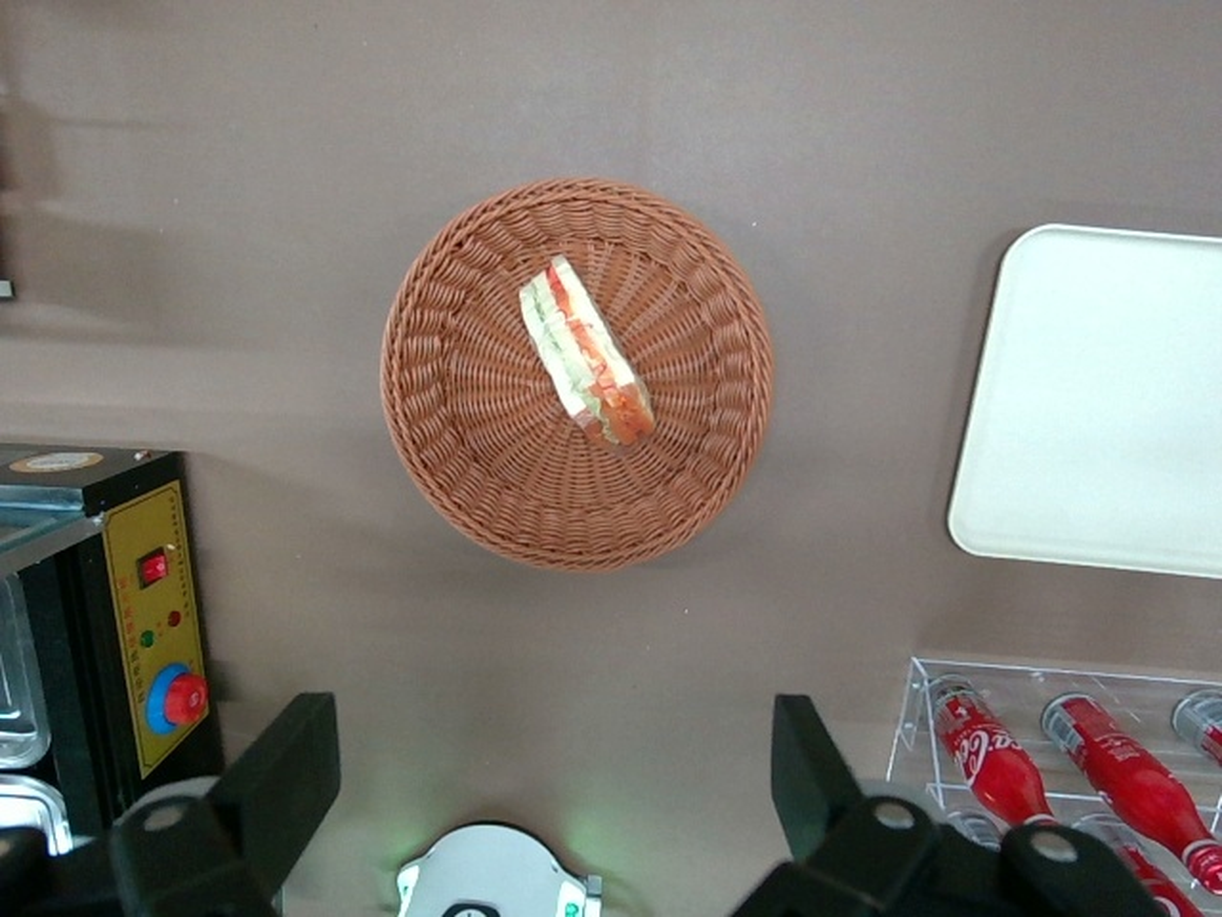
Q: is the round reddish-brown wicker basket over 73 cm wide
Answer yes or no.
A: No
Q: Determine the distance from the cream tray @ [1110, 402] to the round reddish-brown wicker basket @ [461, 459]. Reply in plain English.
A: Straight line: 52.4 cm.
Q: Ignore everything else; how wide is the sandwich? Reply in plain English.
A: My estimate is 5.1 cm.
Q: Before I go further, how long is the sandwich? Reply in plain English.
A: I make the sandwich about 14.8 cm.
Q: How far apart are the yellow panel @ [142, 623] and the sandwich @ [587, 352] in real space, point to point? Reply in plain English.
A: Best guess: 42.8 cm.
